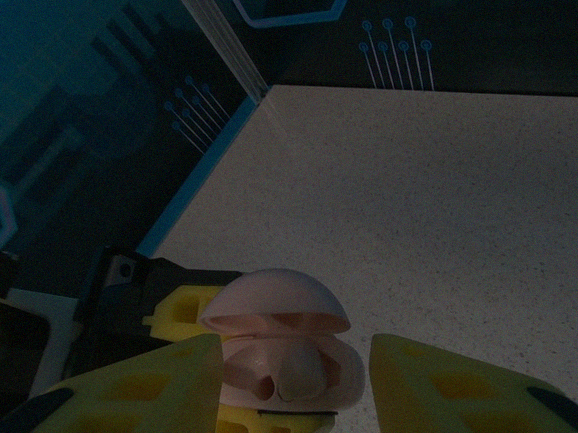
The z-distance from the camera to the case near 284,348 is one hundred eight millimetres.
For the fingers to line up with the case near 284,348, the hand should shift three millimetres to the left.
